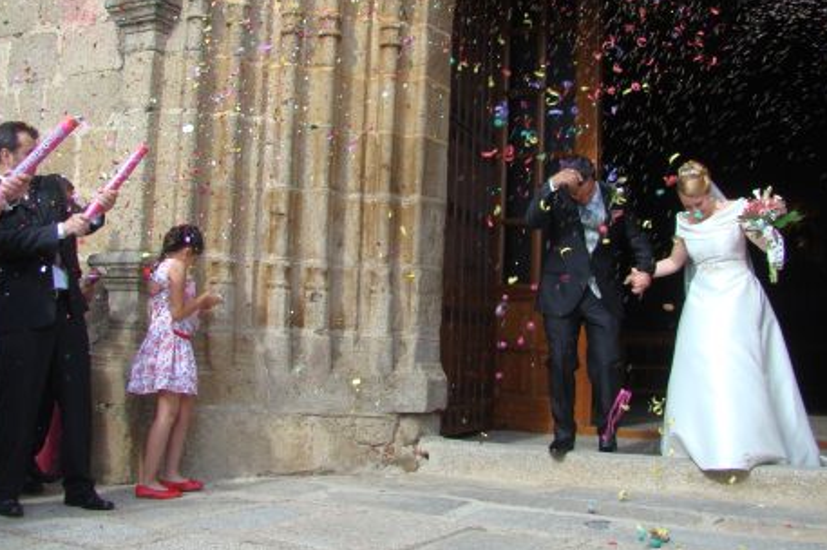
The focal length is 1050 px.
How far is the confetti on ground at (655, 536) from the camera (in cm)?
402.0
